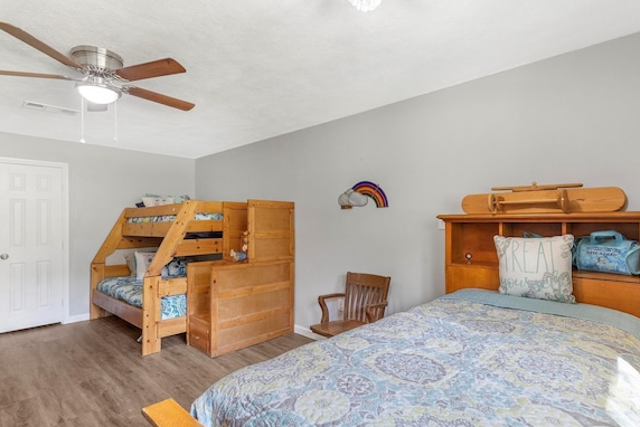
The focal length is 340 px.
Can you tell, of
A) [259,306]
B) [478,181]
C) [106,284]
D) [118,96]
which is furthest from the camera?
[106,284]

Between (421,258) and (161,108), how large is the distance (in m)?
2.84

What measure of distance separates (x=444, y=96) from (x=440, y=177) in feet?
2.22

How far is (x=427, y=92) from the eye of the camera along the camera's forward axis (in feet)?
9.49

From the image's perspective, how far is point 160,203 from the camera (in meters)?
4.79

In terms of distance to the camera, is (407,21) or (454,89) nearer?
(407,21)

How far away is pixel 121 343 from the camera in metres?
3.76

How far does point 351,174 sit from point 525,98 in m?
1.65

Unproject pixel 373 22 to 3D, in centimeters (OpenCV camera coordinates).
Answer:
(30, -108, 187)

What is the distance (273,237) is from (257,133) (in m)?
1.36

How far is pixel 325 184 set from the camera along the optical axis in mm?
3773

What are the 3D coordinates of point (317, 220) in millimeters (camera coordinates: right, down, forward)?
(-33, 83, 3865)

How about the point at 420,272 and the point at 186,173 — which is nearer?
the point at 420,272

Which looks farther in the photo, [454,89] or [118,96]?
[454,89]

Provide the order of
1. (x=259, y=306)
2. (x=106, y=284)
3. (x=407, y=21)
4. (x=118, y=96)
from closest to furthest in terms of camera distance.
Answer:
(x=407, y=21) → (x=118, y=96) → (x=259, y=306) → (x=106, y=284)

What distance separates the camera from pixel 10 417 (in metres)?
2.37

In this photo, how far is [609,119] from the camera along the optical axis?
208cm

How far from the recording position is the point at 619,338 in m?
1.44

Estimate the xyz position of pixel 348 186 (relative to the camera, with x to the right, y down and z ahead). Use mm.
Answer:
(301, -291, 3546)

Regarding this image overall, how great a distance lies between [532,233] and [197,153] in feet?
15.7

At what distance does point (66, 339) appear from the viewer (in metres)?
3.90

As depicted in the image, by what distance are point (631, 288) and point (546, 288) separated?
41 centimetres

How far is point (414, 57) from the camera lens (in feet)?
7.50
